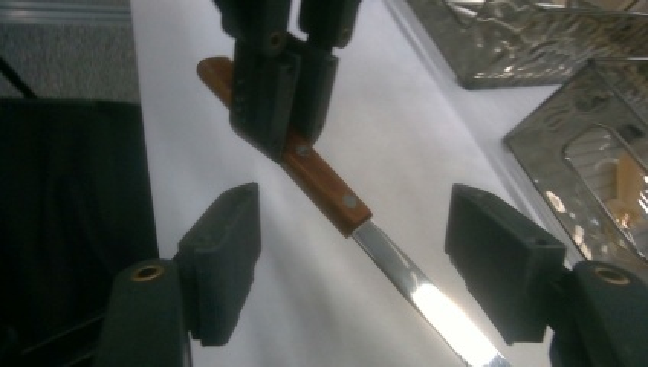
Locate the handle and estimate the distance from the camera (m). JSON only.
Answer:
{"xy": [321, 184], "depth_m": 0.124}

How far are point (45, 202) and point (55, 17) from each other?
3.640 ft

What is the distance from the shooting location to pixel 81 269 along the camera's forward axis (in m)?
0.19

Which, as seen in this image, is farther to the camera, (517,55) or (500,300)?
(517,55)

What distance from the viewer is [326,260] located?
0.548 feet

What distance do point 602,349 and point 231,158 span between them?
0.17 m

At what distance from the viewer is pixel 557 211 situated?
225mm

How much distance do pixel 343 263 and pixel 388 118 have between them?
0.374ft

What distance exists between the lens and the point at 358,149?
21.1cm

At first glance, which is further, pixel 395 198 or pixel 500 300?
pixel 395 198

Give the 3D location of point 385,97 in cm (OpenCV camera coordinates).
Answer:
(4.6, -6.4, 24.4)

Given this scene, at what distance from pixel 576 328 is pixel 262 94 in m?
0.10

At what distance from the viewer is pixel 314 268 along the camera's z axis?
0.16 metres

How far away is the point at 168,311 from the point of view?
0.06 m

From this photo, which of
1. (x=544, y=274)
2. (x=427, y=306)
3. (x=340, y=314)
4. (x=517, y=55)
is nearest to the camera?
(x=544, y=274)

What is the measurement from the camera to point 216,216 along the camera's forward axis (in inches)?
3.06

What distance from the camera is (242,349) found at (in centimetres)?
13.7

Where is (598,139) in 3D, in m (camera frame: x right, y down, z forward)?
(0.164, -0.026, 0.197)
